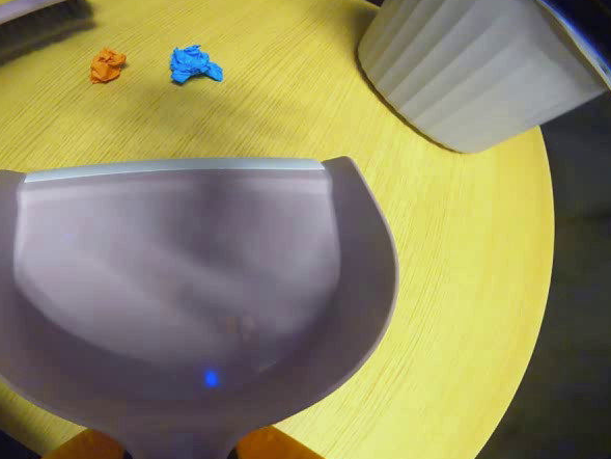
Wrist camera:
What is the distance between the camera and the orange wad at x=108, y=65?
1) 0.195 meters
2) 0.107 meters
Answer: 1
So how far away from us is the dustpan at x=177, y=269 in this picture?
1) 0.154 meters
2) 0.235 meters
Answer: 1
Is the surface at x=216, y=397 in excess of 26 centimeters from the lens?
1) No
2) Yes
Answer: 1
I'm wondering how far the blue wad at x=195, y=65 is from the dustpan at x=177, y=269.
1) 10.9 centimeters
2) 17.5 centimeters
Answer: 2
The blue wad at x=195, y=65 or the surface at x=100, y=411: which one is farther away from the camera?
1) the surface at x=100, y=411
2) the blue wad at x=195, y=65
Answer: 2
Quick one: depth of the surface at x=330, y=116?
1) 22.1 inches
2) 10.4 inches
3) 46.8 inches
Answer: 2
